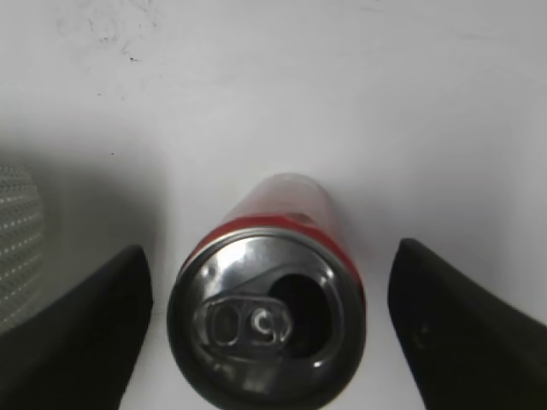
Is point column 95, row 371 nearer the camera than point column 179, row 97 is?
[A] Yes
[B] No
[A] Yes
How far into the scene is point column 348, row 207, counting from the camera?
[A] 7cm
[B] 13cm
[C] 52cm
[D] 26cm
[D] 26cm
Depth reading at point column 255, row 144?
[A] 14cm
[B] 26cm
[B] 26cm
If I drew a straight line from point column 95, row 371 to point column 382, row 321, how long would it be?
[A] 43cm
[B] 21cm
[B] 21cm
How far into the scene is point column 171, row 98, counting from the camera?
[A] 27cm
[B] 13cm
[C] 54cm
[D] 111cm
[A] 27cm
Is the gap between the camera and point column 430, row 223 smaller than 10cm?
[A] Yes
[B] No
[B] No
